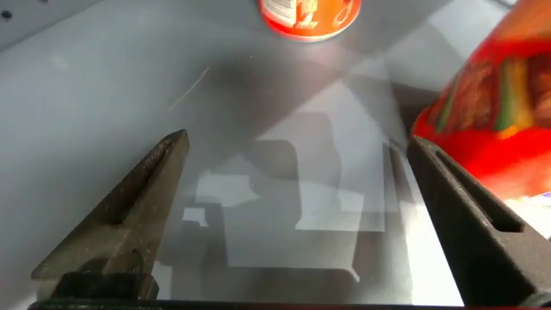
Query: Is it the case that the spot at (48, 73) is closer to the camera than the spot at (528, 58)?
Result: no
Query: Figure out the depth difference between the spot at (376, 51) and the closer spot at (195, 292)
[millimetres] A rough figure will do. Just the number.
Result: 50
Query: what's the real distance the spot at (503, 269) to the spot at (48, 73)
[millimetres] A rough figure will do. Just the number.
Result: 236
